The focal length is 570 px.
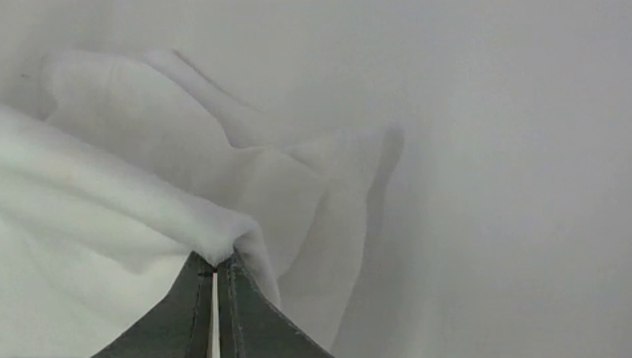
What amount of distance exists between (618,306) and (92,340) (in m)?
0.223

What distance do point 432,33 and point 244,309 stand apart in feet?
0.877

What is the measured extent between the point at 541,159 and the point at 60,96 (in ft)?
0.926

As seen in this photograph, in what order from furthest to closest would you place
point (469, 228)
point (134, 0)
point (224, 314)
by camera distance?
point (134, 0), point (469, 228), point (224, 314)

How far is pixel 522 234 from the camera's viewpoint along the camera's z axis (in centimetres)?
28.5

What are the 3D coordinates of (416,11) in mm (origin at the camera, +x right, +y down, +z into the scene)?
(55, -95, 340)

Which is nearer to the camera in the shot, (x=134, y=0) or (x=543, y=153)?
(x=543, y=153)

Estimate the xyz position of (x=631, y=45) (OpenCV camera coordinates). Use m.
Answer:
(0.155, -0.066, 0.315)

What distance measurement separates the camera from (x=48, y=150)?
0.551 ft

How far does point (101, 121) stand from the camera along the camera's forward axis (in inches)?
13.43

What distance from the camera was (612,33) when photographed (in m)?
0.319

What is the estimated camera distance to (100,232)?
16.7cm

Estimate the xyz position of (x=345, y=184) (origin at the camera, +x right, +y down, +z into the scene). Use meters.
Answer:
(0.014, 0.003, 0.305)

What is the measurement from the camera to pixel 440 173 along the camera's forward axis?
0.302 m

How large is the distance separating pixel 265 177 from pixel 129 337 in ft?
0.747

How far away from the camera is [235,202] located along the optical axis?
307mm

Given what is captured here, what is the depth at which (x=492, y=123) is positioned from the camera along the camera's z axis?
1.011 feet

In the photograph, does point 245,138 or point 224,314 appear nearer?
point 224,314

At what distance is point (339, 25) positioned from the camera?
1.127ft

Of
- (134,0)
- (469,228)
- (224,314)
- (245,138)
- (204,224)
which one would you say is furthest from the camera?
(134,0)

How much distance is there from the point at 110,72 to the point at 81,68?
2.3 centimetres

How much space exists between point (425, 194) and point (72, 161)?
7.28 inches

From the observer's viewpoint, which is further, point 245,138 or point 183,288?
point 245,138
